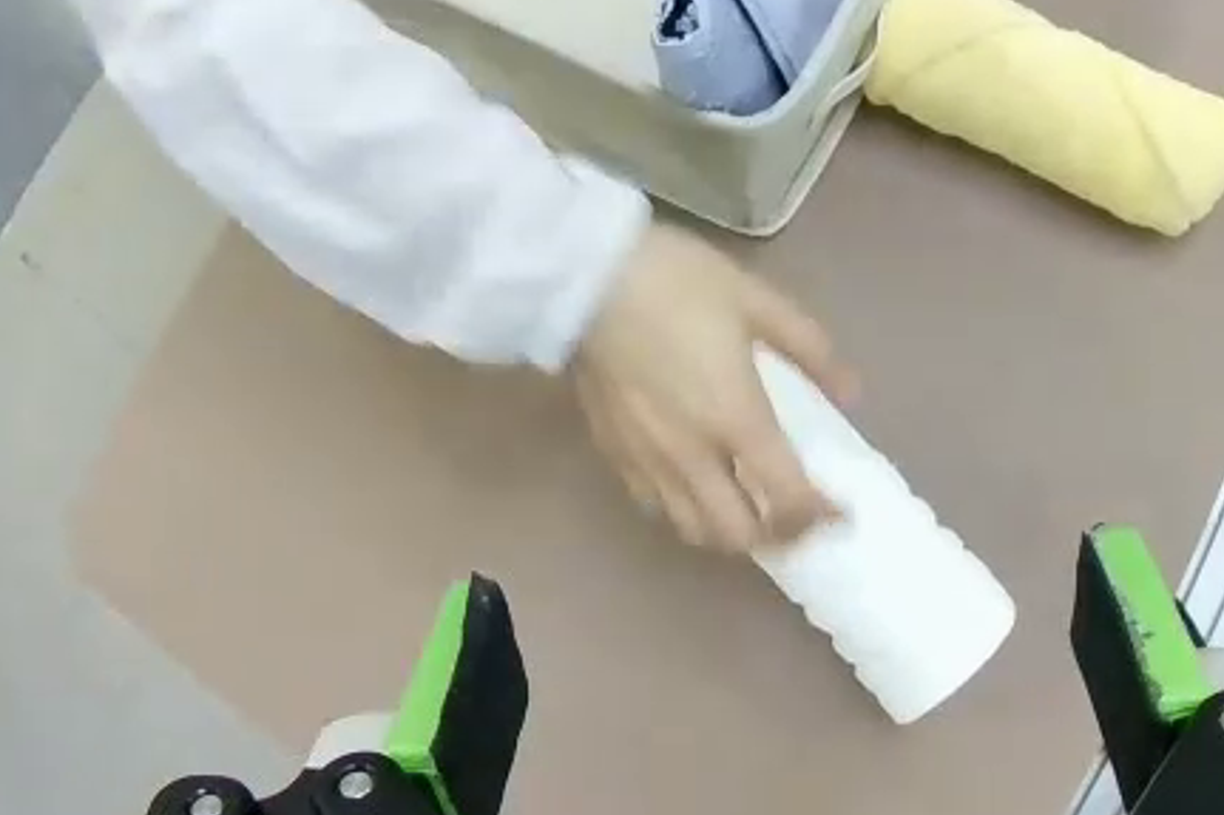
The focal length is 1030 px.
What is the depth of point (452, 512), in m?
0.54
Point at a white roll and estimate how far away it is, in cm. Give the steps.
Position in the image: (913, 611)
Endpoints: (783, 589), (902, 480)
Size in the image = √((902 - 783)² + (589 - 480)²) = 161 px
True size ≈ 7.5 cm
Depth = focal length · true size / size in the image = 1030 · 7.5 / 161 = 48.0 cm
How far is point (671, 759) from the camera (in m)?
0.50
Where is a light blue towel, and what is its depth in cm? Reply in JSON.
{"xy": [742, 18], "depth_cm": 44.0}
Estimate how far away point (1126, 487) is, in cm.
52.3
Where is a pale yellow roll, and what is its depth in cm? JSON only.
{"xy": [1145, 146], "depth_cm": 50.7}
